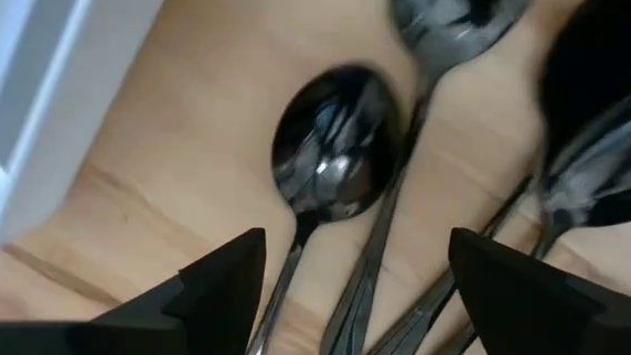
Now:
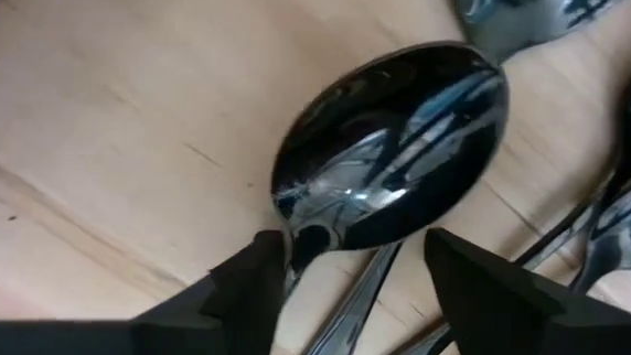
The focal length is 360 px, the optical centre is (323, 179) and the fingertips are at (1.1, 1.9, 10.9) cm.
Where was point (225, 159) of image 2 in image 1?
[255, 160]
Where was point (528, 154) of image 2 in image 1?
[486, 145]
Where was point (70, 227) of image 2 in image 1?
[164, 222]
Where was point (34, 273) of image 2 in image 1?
[136, 258]
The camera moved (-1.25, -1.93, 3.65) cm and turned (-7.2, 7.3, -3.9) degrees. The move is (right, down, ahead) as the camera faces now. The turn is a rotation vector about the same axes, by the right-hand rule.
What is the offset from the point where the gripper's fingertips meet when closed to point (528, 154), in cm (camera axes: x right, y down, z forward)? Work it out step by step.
Match in image 1: (486, 145)
Lens distortion: small
With the camera's turn undone = (486, 145) rotated by (7.2, -7.3, 3.9) degrees = (439, 111)
Disparity in x = 439 − 528 = -89 px
Pixels from centre = 439 − 323 = 116 px
Depth = (focal length × move right − pixels from centre × move ahead) ÷ disparity = (360 × (-1.25) − 116 × 3.65) ÷ (-89) = (-450 − 423.4) ÷ (-89) = -873.4 ÷ (-89) = 9.8 cm
Right of the camera = (x − centre x) × depth ÷ focal length = (528 − 323) × 9.8 ÷ 360 = 5.6 cm
Down from the camera = (y − centre y) × depth ÷ focal length = (154 − 179) × 9.8 ÷ 360 = -0.7 cm
From the fingertips = (right, down, depth) − fingertips = (5.6, -0.7, 9.8) − (1.1, 1.9, 10.9) = (4.5, -2.6, -1.1) cm
Between the fingers? no
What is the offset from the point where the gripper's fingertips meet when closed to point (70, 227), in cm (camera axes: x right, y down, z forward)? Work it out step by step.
Match in image 1: (164, 222)
Lens distortion: small
With the camera's turn undone = (164, 222) rotated by (7.2, -7.3, 3.9) degrees = (105, 165)
Disparity in y = 165 − 227 = -62 px
Pixels from centre = 165 − 179 = -14 px
Depth = (focal length × move down − pixels from centre × move ahead) ÷ disparity = (360 × (-1.93) − (-14) × 3.65) ÷ (-62) = (-694.8 − (-51.1)) ÷ (-62) = -643.7 ÷ (-62) = 10.4 cm
Right of the camera = (x − centre x) × depth ÷ focal length = (70 − 323) × 10.4 ÷ 360 = -7.3 cm
Down from the camera = (y − centre y) × depth ÷ focal length = (227 − 179) × 10.4 ÷ 360 = 1.4 cm
From the fingertips = (right, down, depth) − fingertips = (-7.3, 1.4, 10.4) − (1.1, 1.9, 10.9) = (-8.4, -0.5, -0.5) cm
Between the fingers? no
